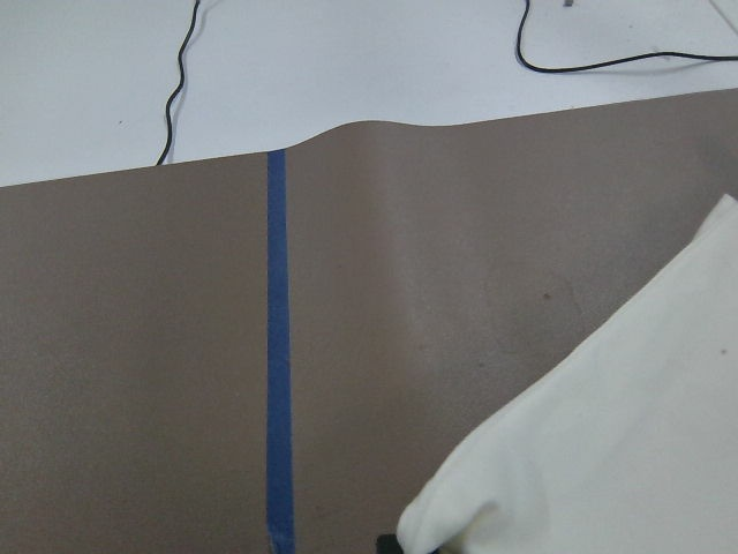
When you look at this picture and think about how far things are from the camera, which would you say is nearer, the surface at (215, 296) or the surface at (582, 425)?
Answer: the surface at (582, 425)
